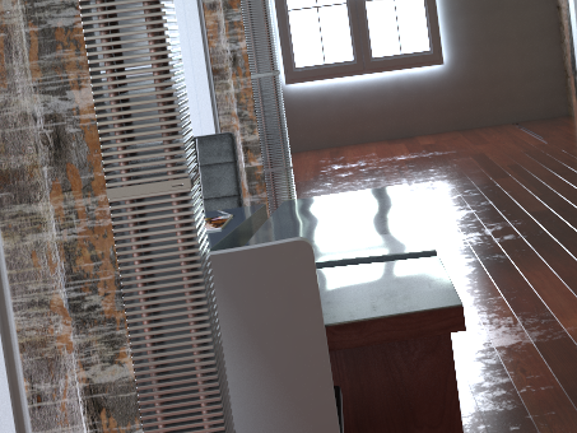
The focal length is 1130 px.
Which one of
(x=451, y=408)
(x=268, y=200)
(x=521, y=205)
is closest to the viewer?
(x=451, y=408)

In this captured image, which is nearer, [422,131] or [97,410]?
[97,410]

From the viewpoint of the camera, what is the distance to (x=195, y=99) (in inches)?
185

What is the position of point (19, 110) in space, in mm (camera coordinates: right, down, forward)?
(-364, -147, 1591)

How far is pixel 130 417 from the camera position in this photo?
5.45ft

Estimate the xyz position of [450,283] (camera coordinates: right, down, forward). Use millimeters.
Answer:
(365, 152, 2558)

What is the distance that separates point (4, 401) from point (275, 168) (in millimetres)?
3088

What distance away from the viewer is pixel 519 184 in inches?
299

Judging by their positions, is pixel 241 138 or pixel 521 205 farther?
pixel 521 205

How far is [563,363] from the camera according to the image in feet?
12.8

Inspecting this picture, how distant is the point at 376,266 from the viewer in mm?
2835

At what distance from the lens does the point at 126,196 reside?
1583mm

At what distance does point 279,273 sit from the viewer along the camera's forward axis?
199cm

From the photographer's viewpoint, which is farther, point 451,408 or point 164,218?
point 451,408

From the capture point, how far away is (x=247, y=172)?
15.6 feet

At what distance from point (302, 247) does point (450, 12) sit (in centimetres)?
944

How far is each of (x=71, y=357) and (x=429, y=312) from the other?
94 centimetres

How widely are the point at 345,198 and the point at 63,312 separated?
237 cm

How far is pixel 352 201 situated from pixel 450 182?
14.2 ft

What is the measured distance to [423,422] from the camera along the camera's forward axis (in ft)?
9.43

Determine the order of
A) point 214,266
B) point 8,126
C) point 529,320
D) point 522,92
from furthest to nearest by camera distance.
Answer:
point 522,92
point 529,320
point 214,266
point 8,126

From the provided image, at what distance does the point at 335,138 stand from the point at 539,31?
7.62ft

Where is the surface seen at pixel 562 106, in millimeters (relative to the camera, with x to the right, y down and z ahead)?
(2766, -1101, 11180)
